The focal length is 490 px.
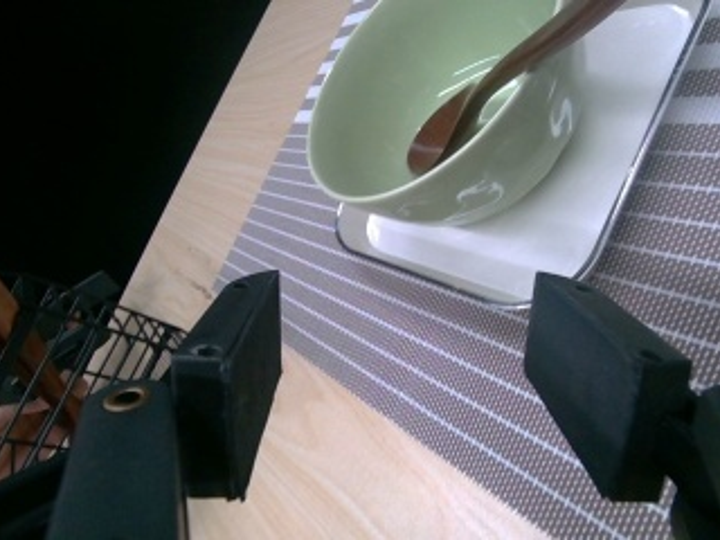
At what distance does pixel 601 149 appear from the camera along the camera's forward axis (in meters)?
0.20

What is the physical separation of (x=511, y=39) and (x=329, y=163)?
9.9 cm

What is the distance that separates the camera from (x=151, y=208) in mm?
1089

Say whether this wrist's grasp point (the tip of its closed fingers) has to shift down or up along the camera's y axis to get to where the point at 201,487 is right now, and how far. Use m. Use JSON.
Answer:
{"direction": "down", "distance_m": 0.027}

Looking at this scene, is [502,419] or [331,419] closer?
[502,419]

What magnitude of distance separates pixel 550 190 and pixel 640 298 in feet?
0.20

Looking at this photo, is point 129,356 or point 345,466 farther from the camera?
point 129,356

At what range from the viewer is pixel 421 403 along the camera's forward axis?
0.701 feet

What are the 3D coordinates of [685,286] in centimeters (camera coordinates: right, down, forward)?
(10.6, 0.5, 15.9)

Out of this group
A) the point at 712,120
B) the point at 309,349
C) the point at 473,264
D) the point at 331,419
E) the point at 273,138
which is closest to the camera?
the point at 712,120

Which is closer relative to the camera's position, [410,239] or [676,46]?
[676,46]

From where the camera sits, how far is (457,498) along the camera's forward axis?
0.19 m

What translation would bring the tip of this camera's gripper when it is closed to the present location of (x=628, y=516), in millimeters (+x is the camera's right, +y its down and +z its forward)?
(73, 68, 34)

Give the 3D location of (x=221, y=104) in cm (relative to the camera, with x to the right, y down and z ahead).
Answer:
(-15.8, -18.9, 55.6)

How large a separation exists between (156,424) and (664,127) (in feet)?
0.66

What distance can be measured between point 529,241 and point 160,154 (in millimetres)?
1035

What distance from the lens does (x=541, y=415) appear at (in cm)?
17.7

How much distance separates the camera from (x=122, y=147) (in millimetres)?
1026

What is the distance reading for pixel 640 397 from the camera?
0.07m

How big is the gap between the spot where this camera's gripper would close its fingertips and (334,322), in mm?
166

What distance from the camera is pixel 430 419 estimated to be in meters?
0.21

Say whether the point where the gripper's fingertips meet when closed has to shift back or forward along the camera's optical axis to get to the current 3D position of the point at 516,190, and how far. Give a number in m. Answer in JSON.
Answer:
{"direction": "forward", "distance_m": 0.076}

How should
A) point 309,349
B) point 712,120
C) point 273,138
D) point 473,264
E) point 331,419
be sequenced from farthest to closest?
point 273,138 > point 309,349 > point 331,419 > point 473,264 > point 712,120

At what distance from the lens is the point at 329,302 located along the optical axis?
0.28 m

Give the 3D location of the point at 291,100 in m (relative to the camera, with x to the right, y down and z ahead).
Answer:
(-0.060, -0.148, 0.426)

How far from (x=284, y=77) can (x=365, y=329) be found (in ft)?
0.98

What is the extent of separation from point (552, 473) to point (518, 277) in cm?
7.4
